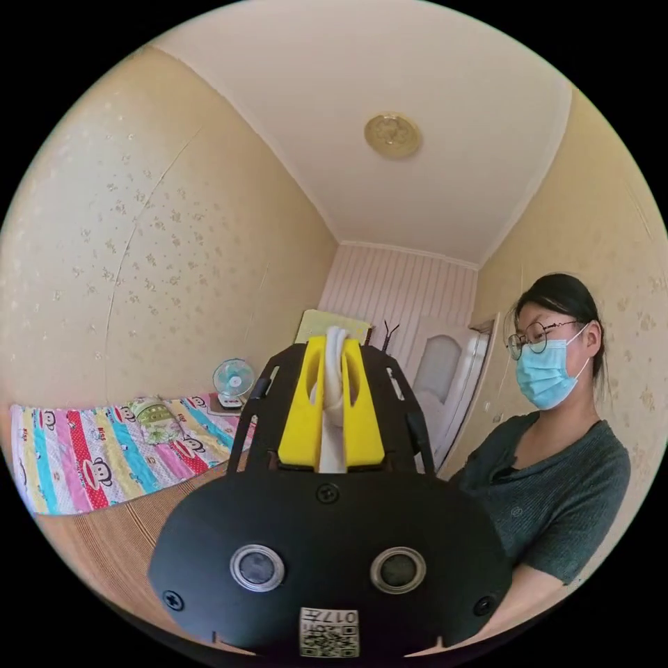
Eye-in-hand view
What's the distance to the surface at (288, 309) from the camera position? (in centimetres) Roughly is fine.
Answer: Approximately 280 centimetres.
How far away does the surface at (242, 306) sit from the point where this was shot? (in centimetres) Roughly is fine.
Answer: Approximately 202 centimetres.
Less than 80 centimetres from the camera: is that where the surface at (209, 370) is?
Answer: Nope.
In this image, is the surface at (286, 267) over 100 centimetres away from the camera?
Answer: Yep.
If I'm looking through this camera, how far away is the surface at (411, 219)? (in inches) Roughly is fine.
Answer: Approximately 91 inches.
